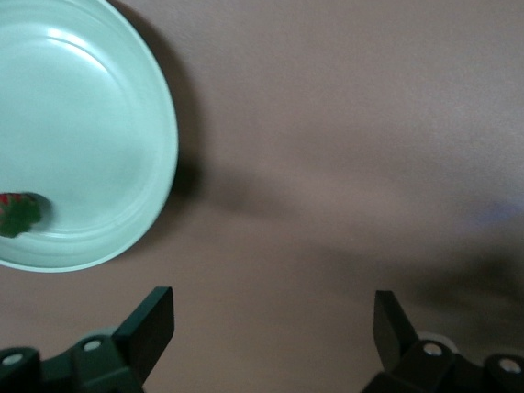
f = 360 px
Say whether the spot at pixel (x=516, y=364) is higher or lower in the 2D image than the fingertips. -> Lower
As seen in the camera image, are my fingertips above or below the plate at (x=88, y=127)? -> Below
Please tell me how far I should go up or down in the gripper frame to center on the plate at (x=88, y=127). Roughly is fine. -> Up: 4 inches
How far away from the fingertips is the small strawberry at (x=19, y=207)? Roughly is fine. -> Approx. 8 inches
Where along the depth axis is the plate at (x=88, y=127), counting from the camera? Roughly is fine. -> Approx. 10 inches
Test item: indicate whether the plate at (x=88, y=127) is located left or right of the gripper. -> Left
